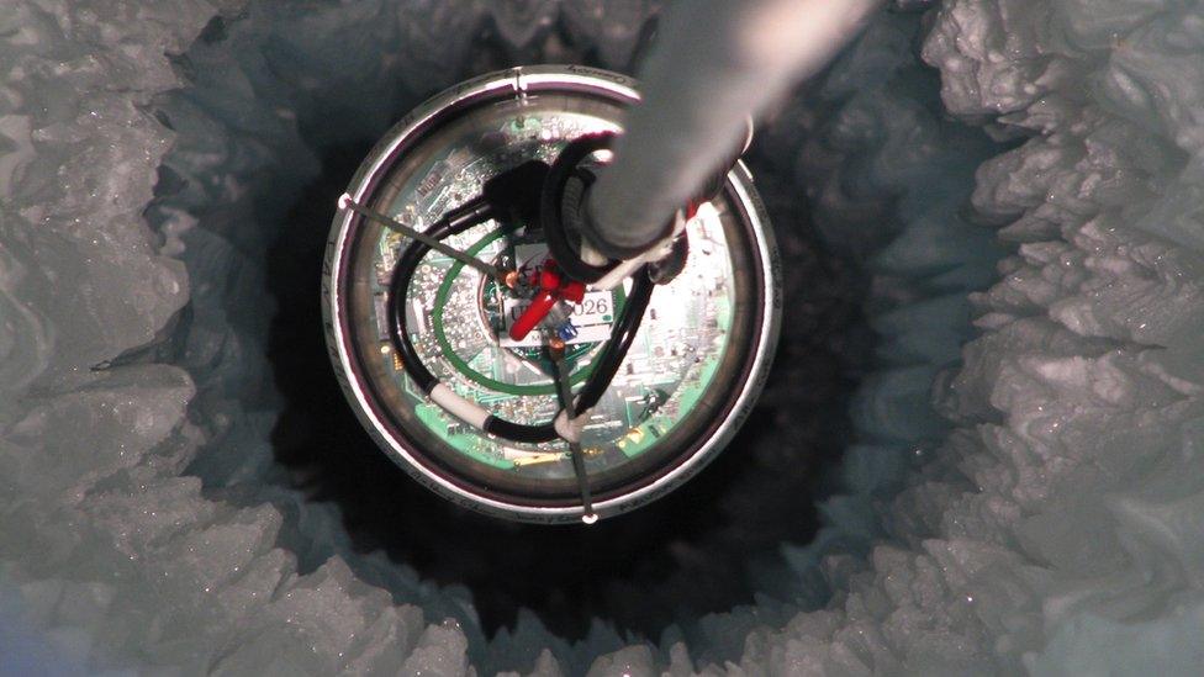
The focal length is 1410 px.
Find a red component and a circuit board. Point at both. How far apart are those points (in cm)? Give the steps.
Red component: pixel (547, 299), depth ≈ 95.8 cm
Circuit board: pixel (487, 313), depth ≈ 105.3 cm
Difference in the image plane ≈ 4.9 cm
Depth difference = 105.3 - 95.8 = 9.5 cm
Distance = sqrt(difference in the image plane^2 + depth difference^2) = sqrt(4.9^2 + 9.5^2) = 10.7 cm
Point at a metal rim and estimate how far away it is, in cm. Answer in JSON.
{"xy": [341, 321], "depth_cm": 105.8}
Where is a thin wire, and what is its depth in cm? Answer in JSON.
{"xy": [573, 444], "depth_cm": 103.0}
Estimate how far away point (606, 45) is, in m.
1.049
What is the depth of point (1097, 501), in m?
0.828
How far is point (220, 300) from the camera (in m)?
0.977
